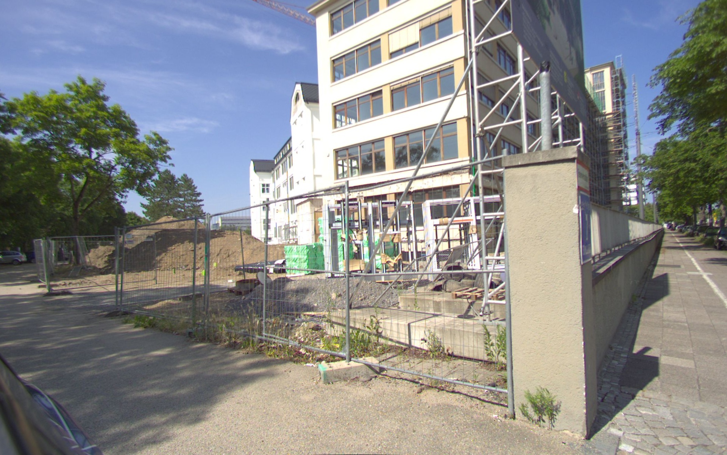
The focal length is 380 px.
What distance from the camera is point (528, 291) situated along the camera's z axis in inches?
270

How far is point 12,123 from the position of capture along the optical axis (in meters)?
19.9

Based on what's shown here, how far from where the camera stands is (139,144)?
79.4 ft

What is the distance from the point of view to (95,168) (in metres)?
22.5

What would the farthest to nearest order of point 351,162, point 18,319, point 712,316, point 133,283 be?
point 351,162
point 133,283
point 18,319
point 712,316

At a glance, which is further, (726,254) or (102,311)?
(726,254)

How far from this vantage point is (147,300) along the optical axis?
11.5 meters

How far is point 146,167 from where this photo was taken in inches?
915

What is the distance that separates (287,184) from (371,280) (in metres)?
61.3

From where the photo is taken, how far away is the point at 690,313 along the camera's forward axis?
20.3 ft

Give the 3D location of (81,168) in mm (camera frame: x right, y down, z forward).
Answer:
(-15429, -3101, 21099)

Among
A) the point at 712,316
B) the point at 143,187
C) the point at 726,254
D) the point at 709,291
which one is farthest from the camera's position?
the point at 143,187

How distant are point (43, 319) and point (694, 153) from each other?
88.7ft

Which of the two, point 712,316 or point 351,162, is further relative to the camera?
point 351,162

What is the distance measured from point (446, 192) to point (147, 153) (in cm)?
1968

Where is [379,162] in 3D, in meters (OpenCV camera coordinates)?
(2.06, -5.98, 36.47)

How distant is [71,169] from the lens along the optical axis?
21.1 metres

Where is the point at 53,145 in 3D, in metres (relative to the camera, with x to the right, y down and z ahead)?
(-19.52, -5.04, 24.23)

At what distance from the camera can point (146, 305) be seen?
34.4 ft

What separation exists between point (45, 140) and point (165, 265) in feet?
36.9

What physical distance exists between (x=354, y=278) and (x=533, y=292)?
510 cm

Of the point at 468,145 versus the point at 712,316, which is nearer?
the point at 712,316

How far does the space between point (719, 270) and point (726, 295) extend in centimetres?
576
